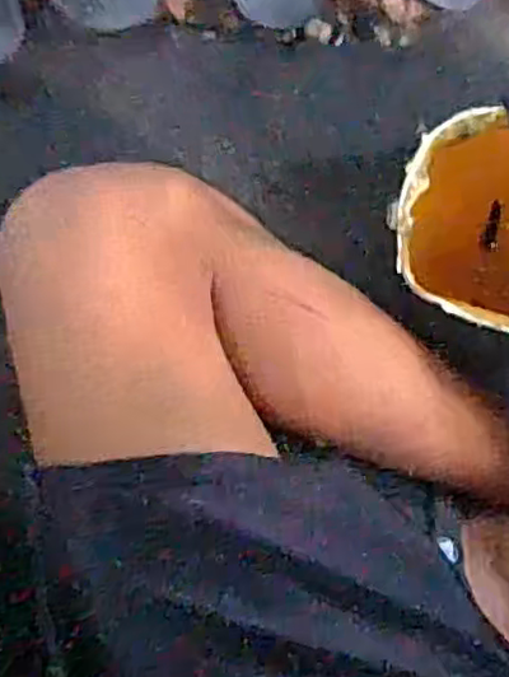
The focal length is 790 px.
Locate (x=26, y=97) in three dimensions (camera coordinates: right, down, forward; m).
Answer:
(-0.143, -0.156, 0.518)

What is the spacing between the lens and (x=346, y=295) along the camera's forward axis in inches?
17.79

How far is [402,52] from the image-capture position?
0.505 m

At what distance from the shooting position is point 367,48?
0.509 m

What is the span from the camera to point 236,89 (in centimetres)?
51.8

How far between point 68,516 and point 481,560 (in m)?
0.222

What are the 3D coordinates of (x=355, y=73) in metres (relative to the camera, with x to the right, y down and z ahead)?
(0.069, -0.179, 0.512)

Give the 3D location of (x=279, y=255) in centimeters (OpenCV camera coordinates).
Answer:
(1.6, -4.8, 44.5)

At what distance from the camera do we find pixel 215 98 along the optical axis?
51.8cm

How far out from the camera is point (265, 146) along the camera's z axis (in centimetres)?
52.0

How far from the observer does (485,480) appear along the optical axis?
0.452 m

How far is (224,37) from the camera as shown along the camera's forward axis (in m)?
0.516

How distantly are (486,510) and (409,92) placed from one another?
0.889 ft

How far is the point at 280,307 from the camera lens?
1.437ft
